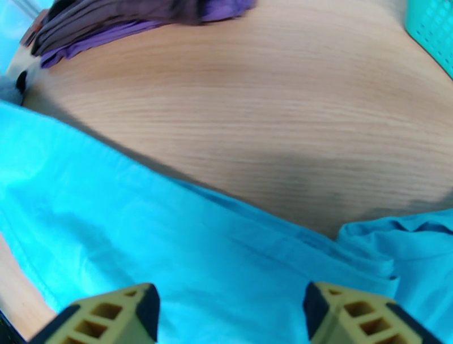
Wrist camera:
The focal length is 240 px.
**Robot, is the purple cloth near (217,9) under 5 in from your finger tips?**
Nope

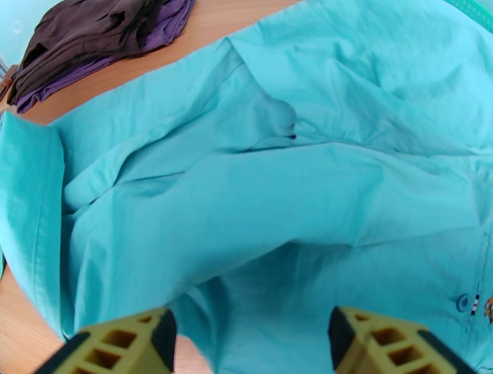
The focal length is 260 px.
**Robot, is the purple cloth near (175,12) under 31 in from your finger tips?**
Yep

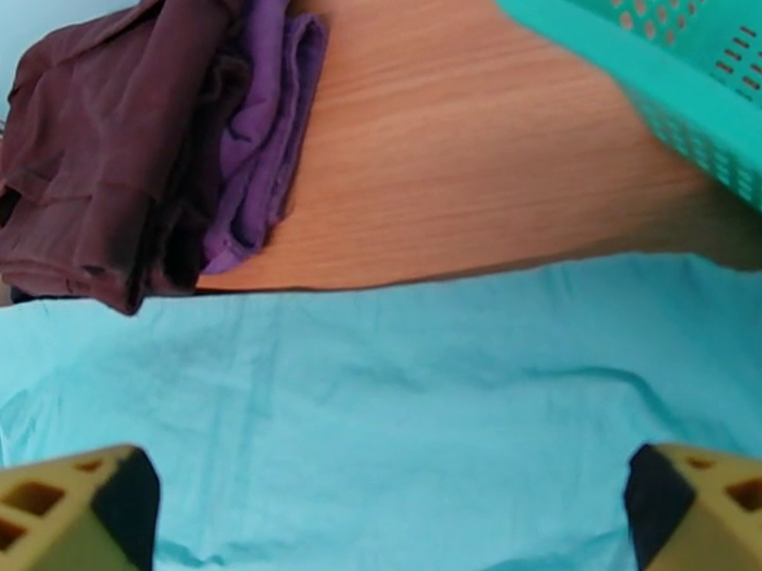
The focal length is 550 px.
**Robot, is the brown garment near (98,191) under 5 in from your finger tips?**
Nope

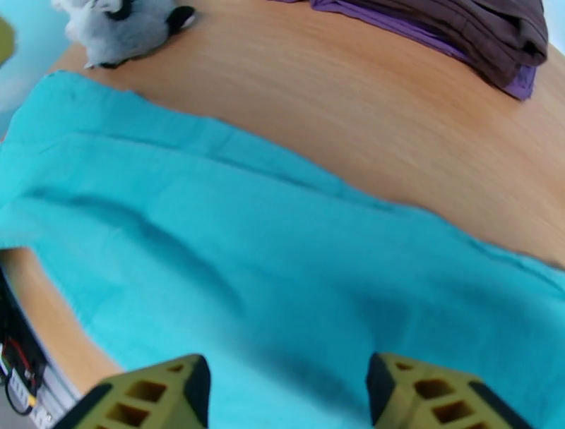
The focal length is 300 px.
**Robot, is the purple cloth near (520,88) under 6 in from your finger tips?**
Nope

